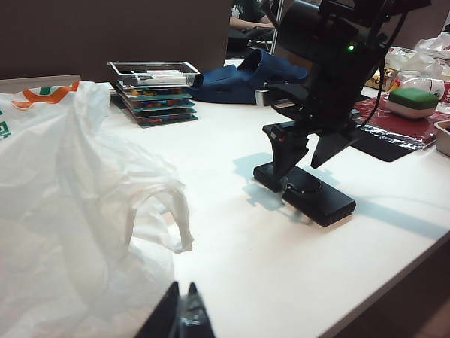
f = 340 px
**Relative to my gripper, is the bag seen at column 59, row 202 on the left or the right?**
left

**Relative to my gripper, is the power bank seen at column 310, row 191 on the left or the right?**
right

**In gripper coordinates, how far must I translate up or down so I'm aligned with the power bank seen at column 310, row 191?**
0.191 m down

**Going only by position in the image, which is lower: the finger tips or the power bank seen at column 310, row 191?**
the finger tips

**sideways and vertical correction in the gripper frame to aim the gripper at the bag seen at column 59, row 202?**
0.106 m left, then 0.071 m down

